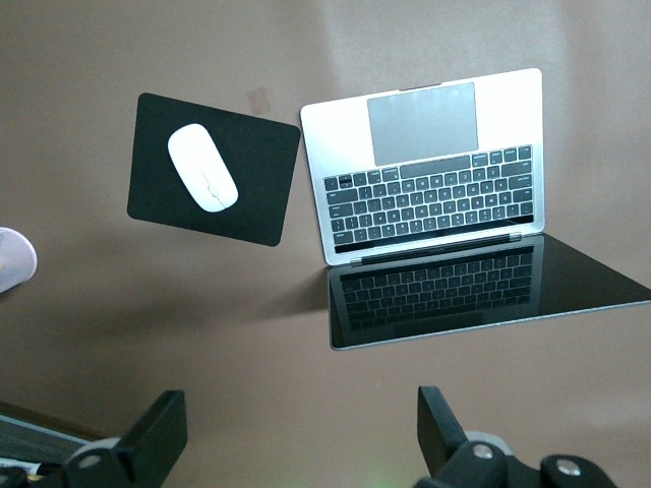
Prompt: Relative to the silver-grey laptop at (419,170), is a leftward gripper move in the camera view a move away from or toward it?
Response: away from

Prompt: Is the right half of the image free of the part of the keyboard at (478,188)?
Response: no

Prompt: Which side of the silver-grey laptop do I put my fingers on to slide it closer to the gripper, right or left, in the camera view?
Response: right

